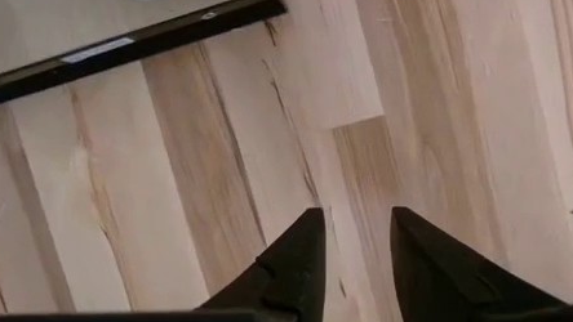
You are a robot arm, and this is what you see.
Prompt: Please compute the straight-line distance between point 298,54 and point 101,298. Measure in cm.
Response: Estimated: 19.7 cm.

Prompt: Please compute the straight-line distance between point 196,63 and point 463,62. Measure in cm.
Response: Estimated: 15.6 cm.

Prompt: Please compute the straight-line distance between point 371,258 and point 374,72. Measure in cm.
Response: Estimated: 11.0 cm.

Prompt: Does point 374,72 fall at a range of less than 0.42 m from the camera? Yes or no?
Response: Yes.

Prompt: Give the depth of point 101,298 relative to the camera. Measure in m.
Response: Approximately 0.276 m.

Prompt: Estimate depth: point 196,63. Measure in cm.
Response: It's roughly 25.3 cm from the lens.

